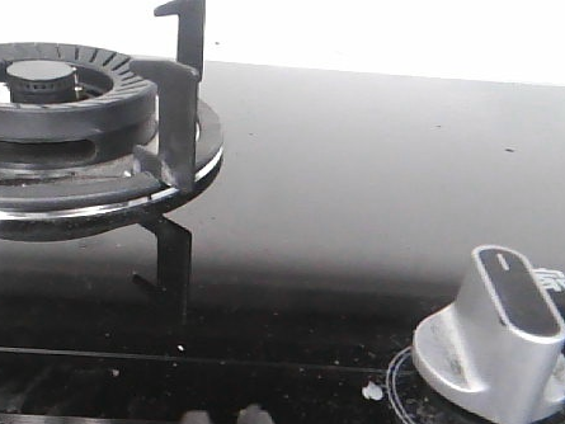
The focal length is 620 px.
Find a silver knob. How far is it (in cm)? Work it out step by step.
Pixel: (488, 352)
Opposite edges: (460, 406), (544, 292)
Size in the image = √((544 - 460)² + (406 - 292)²) = 142 px
Physical size ≈ 3.7 cm
Depth = focal length · physical size / size in the image = 620 · 3.7 / 142 = 16.2 cm
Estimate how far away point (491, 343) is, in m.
0.164
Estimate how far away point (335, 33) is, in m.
0.557
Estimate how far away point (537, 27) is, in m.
0.547
